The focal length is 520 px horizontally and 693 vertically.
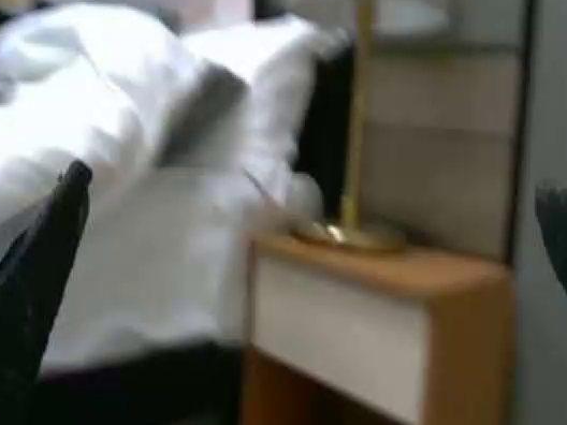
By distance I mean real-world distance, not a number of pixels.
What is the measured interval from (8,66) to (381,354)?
0.686 metres

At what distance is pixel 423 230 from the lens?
1.093 m

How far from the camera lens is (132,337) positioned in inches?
30.26

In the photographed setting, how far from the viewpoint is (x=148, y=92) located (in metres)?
0.786

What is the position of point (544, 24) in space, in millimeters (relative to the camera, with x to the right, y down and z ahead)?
(475, -257, 945)

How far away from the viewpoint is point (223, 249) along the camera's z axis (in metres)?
0.904

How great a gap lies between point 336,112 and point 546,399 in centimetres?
59.7

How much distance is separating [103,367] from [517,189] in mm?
769

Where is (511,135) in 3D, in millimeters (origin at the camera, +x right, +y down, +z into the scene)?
(429, -108, 982)

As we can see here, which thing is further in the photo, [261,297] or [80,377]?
[261,297]

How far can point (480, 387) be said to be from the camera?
889 mm

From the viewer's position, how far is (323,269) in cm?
86.4

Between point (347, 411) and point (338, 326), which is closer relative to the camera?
point (338, 326)

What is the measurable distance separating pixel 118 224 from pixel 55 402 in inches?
8.03

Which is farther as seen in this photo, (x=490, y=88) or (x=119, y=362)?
(x=490, y=88)

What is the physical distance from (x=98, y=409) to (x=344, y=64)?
720mm

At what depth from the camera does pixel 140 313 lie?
2.559ft

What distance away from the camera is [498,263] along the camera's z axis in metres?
1.009

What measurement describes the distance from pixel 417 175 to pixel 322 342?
14.87 inches

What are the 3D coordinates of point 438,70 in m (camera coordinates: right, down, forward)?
(0.313, -0.216, 1.055)

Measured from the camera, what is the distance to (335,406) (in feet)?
3.870
